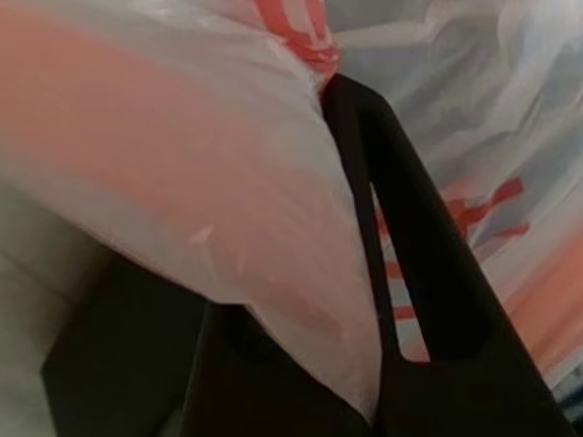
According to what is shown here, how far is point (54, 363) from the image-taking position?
0.504 metres

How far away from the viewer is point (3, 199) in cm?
46.1

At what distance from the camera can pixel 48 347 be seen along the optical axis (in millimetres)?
570

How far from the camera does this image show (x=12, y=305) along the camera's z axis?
1.719 feet

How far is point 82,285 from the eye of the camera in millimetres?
538
